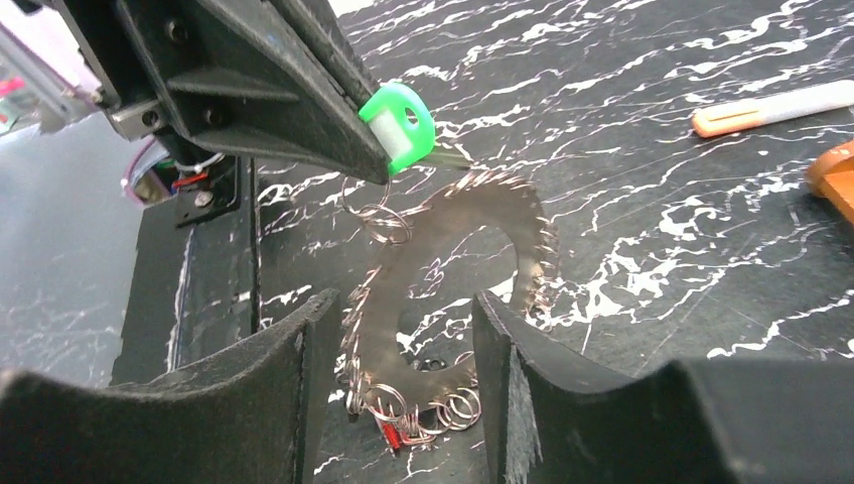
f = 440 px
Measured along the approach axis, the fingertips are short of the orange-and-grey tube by 21.4 centimetres.
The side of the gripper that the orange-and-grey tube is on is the right.
